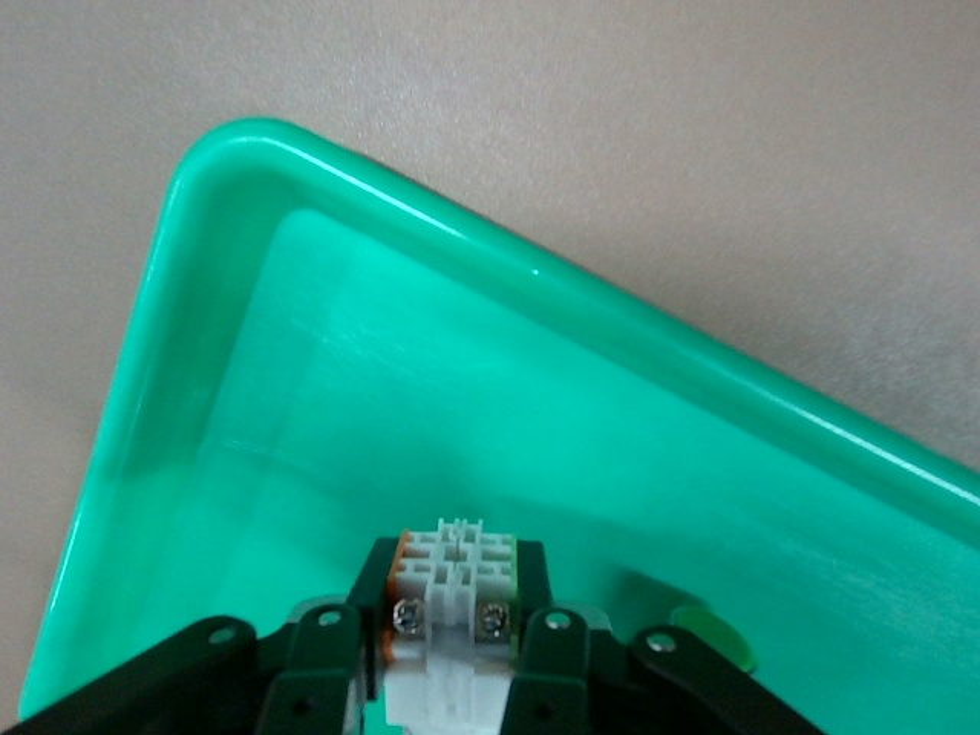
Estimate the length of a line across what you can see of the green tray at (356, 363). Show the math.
Actual size ≈ 22.0 cm
Opposite edges: (103, 416), (896, 434)
Size in the image = √((896 − 103)² + (434 − 416)²) = 793 px
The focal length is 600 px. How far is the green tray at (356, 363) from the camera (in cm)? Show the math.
Distance = focal length × actual size ÷ size in the image = 600 × 22.0 ÷ 793 = 16.6 cm
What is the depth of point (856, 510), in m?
0.172
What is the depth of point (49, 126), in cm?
17.9
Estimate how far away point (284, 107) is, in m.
0.168
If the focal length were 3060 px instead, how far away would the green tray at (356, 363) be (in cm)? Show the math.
Distance = focal length × actual size ÷ size in the image = 3060 × 22.0 ÷ 793 = 84.9 cm
